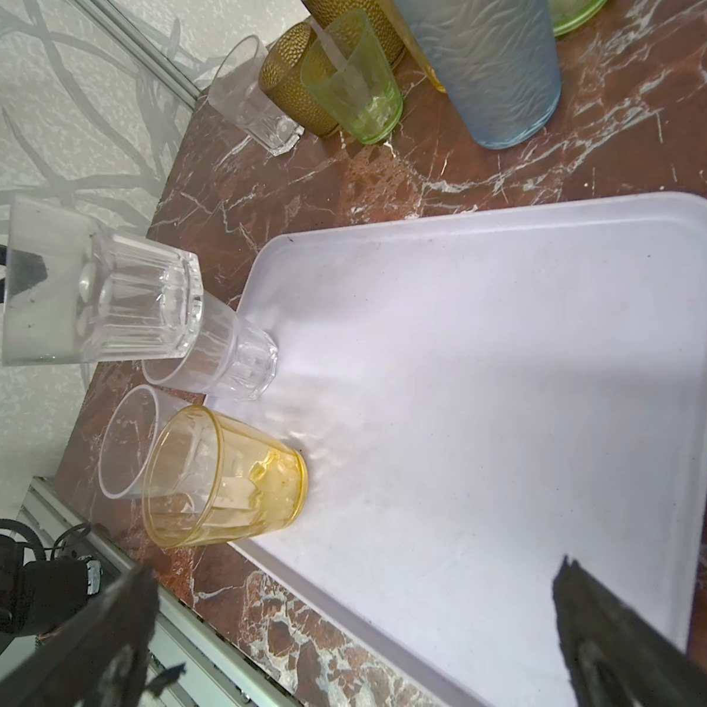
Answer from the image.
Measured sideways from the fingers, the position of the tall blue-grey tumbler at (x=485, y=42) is 82 millimetres right.
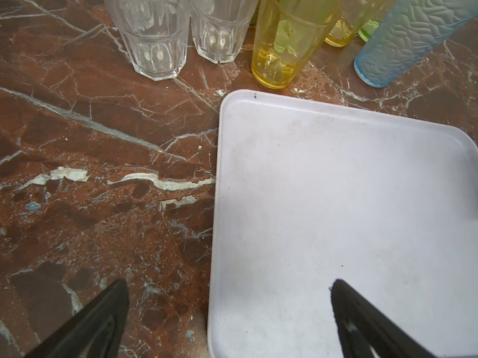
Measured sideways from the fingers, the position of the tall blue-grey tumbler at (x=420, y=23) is 225 millimetres right.
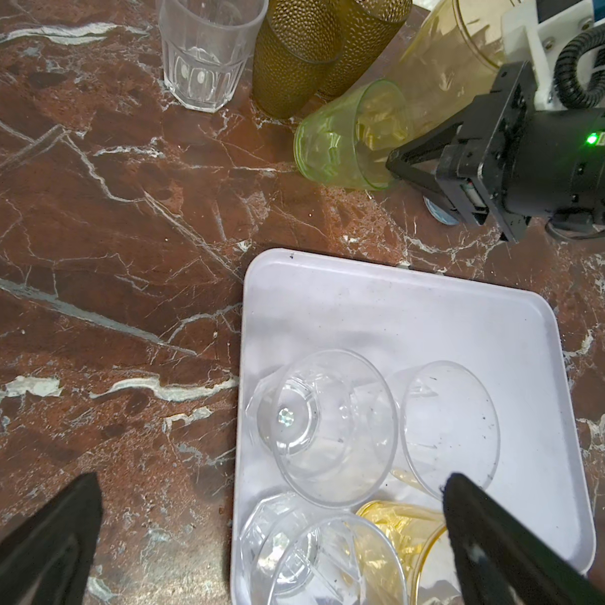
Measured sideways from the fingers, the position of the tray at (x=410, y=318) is 141 millimetres right.
